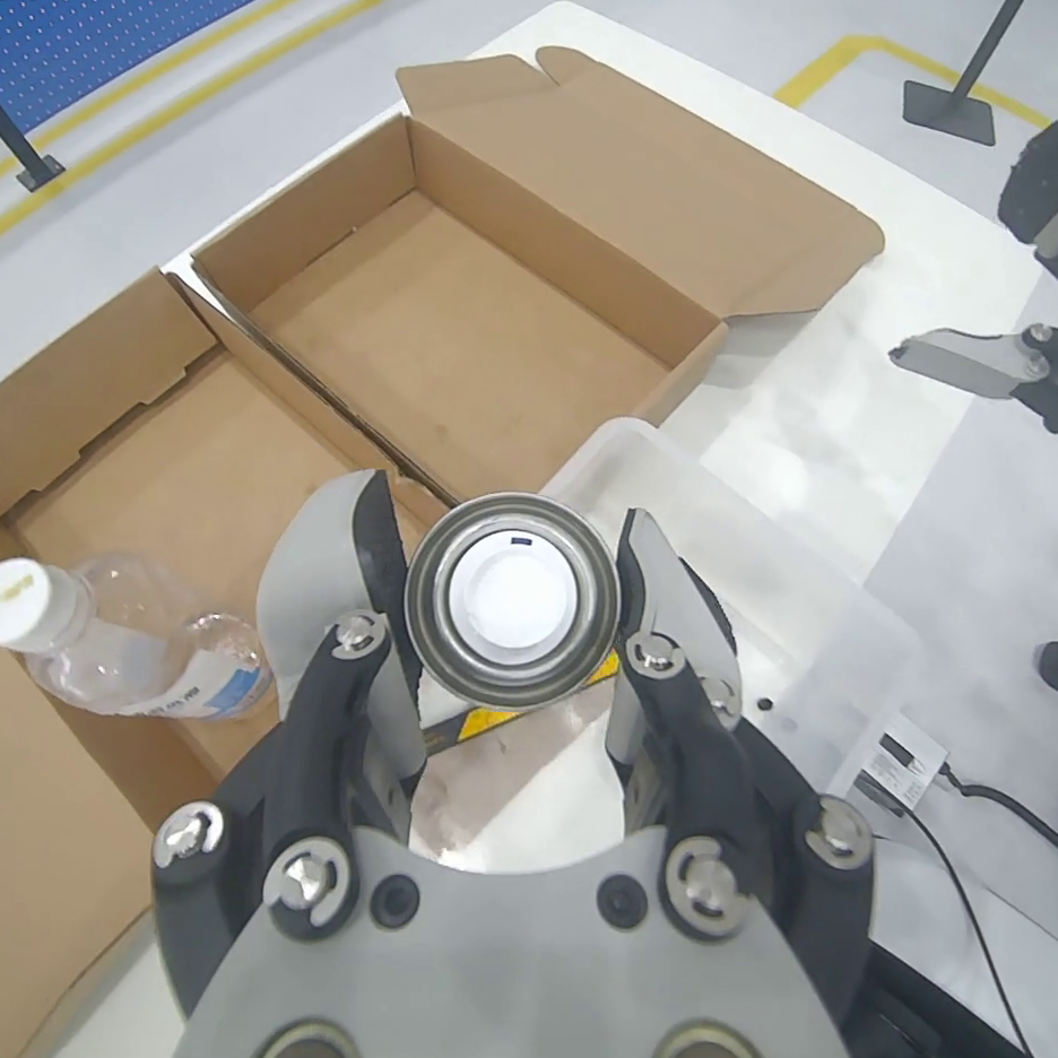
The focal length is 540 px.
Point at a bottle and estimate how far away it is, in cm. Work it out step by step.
Position in the image: (114, 633)
Endpoints: (117, 713), (124, 554)
Span in pixels = sqrt((124 - 117)**2 + (713 - 554)**2) = 159 px
Real span ~ 6.6 cm
Depth = focal length * real span / span in pixels = 540 * 6.6 / 159 = 22.4 cm
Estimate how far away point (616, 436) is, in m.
0.298
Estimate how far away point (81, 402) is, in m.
0.372
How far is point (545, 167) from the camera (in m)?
0.425
